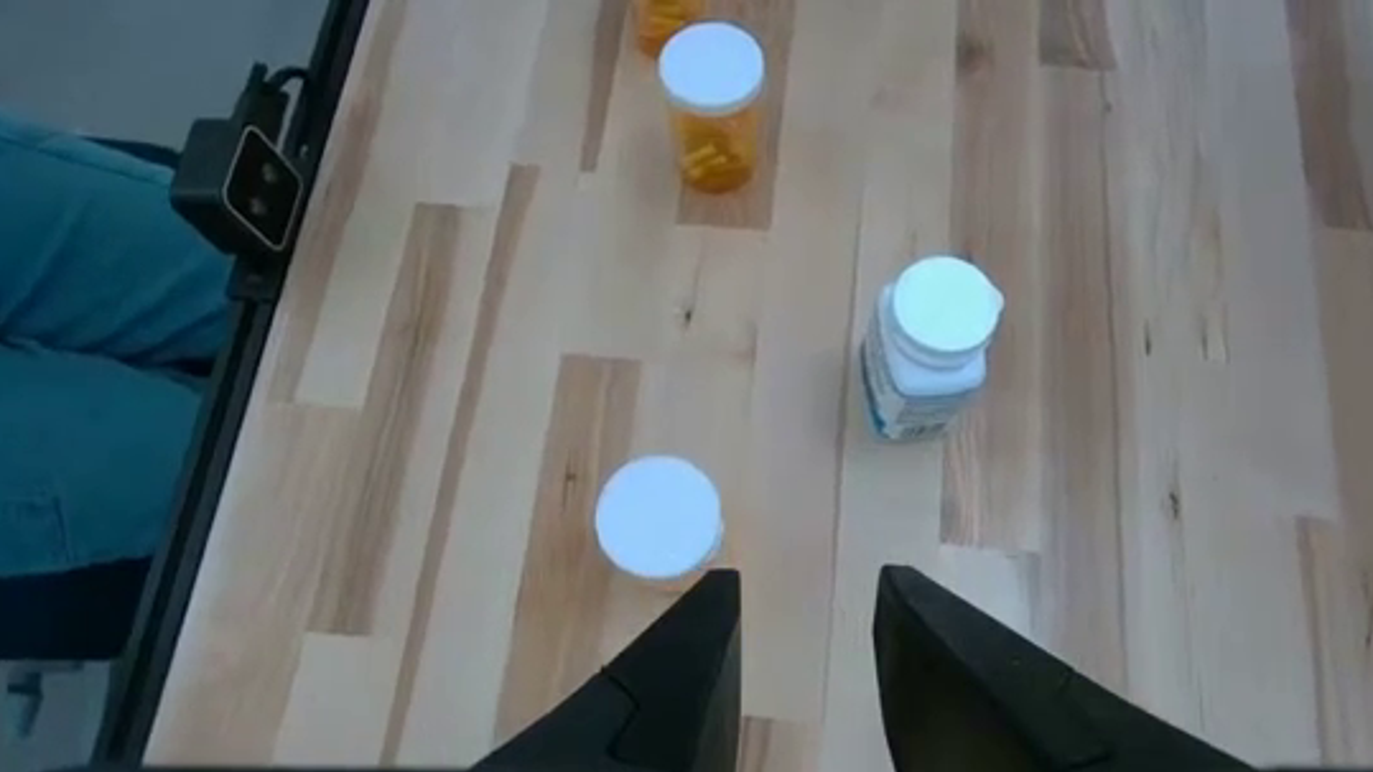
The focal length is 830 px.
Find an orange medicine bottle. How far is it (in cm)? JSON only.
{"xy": [711, 59], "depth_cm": 35.7}
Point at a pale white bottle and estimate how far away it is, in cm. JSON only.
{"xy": [938, 309], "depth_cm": 30.0}
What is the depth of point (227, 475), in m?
0.373
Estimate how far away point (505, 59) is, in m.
0.443
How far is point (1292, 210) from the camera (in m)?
0.406
